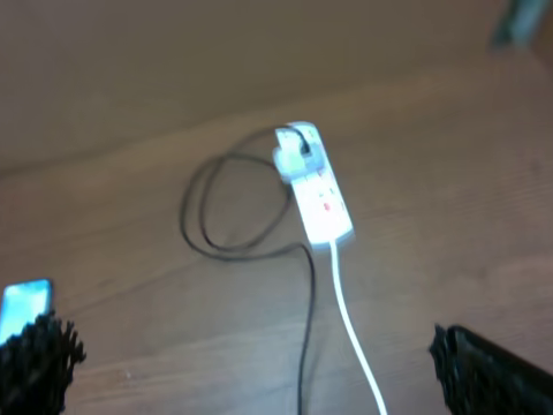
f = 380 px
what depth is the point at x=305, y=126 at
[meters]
approx. 0.61 meters
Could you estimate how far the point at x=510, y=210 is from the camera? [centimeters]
approx. 53 centimeters
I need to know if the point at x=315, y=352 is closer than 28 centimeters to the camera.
nope
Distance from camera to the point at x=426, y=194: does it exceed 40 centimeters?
yep
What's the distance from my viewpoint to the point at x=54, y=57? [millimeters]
approx. 502 millimeters
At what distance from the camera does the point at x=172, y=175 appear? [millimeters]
approx. 627 millimeters
